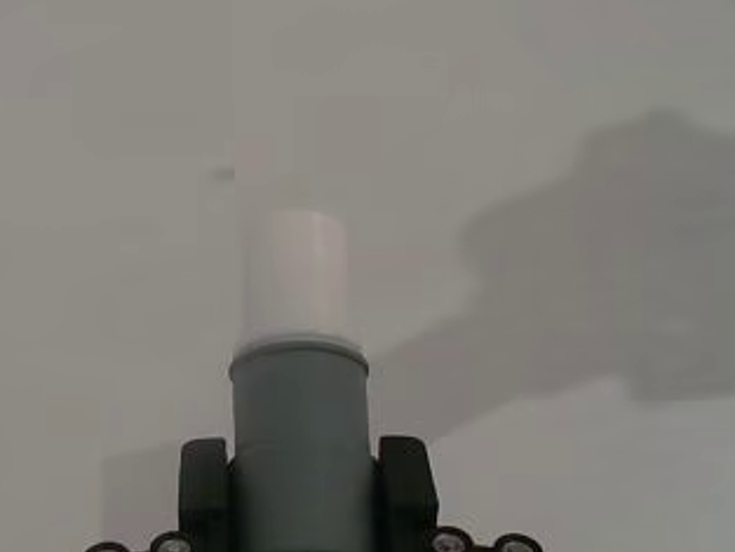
**Question:** Is the point at (x=271, y=423) less than 80mm from the camera? Answer yes or no.
**Answer:** no

**Question:** Depth to the point at (x=322, y=245), please. Roughly is fine.
**Answer:** 176mm

**Question:** The point at (x=271, y=423) and the point at (x=130, y=381): distance? Roughly is fine.
**Answer:** 104mm

